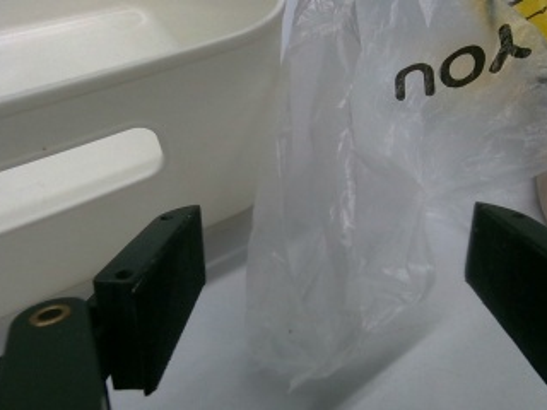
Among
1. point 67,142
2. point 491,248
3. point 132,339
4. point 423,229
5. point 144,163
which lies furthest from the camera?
point 144,163

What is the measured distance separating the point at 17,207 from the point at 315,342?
16.3cm

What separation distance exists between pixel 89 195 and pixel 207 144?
44 millimetres

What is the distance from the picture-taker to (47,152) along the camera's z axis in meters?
0.11

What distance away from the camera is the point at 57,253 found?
140mm

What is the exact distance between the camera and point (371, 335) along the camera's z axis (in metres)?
0.15

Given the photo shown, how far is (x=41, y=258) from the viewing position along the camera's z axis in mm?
138

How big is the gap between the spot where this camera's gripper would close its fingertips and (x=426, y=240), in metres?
0.08

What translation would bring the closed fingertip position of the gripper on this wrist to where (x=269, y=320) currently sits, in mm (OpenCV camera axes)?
(-18, 40, 40)

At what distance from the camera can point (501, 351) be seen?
14.0 centimetres

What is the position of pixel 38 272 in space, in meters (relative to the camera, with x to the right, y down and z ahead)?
(-0.087, 0.025, 0.143)

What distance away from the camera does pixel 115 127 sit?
0.11m

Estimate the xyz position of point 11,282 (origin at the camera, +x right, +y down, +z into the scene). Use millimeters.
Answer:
(-95, 28, 140)

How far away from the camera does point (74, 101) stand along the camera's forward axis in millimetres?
101

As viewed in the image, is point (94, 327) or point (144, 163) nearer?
point (94, 327)

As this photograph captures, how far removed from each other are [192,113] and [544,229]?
10.5 cm

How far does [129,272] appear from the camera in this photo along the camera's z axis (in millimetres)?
70

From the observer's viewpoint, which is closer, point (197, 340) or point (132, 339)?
point (132, 339)

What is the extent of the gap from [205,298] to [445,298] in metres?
0.10

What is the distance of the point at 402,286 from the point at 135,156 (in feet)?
0.52

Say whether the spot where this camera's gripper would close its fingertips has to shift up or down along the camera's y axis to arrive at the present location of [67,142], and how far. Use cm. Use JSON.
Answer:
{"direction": "up", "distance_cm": 2.5}

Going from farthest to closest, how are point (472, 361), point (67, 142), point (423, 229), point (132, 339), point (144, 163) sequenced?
point (144, 163) > point (423, 229) > point (472, 361) > point (67, 142) > point (132, 339)

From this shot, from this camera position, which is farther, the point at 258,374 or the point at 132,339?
the point at 258,374

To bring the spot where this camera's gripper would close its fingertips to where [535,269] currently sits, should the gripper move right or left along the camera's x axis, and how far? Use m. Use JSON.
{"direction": "right", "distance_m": 0.038}

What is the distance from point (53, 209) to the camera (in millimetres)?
126

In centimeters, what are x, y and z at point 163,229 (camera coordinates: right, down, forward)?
(-2.5, 0.6, 8.7)
